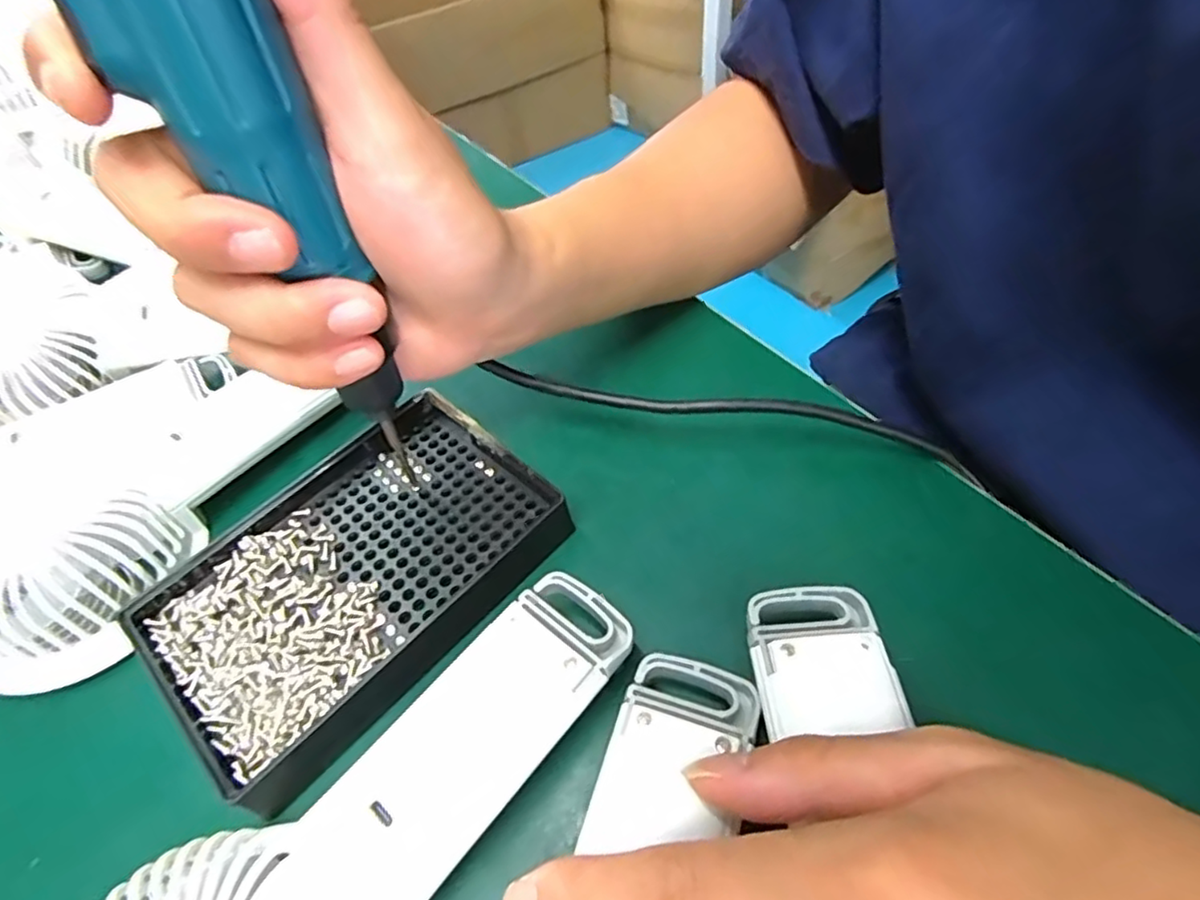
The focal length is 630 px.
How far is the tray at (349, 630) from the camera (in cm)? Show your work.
Edges: (185, 732), (496, 440)
Actual size ≈ 15.6 cm
Size in pixels = √((496 − 185)² + (732 − 440)²) = 427 px
Depth = focal length × actual size / size in pixels = 630 × 15.6 / 427 = 23.0 cm
